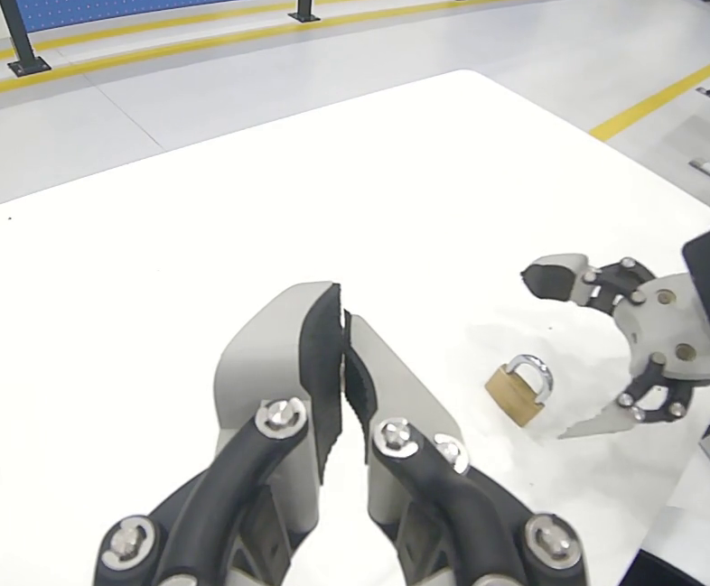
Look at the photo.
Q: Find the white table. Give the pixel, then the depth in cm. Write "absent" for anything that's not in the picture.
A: 79,294, 36.7 centimeters
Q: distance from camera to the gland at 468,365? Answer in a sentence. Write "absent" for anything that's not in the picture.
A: absent
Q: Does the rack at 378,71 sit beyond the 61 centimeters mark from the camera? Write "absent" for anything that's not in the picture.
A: absent
